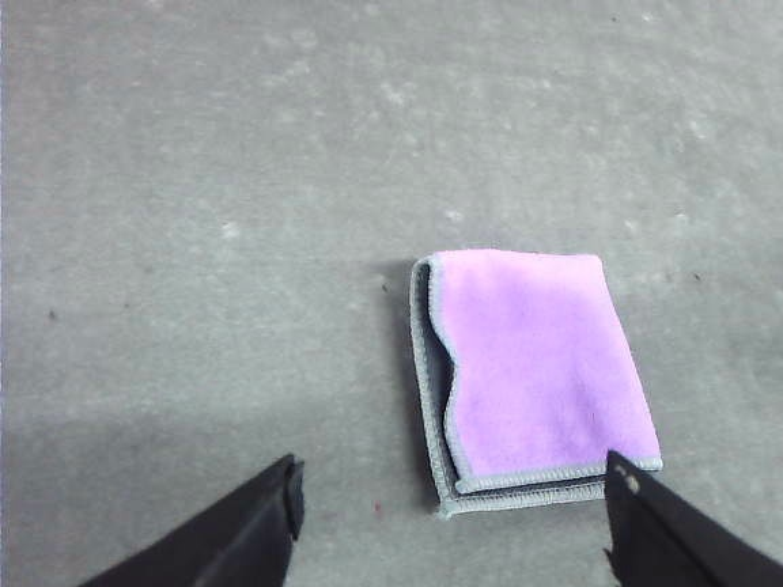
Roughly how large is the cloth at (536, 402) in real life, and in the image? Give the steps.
Actual size ≈ 12.6 cm
Endpoints: (514, 252), (551, 500)
Size in the image = √((551 − 514)² + (500 − 252)²) = 251 px
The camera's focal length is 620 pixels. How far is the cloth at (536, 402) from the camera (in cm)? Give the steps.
Depth = focal length × actual size ÷ size in the image = 620 × 12.6 ÷ 251 = 31.1 cm
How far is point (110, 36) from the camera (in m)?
0.334
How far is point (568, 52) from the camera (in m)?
0.476
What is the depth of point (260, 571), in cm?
10.2
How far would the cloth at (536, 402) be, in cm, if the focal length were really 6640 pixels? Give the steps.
Depth = focal length × actual size ÷ size in the image = 6640 × 12.6 ÷ 251 = 333.3 cm
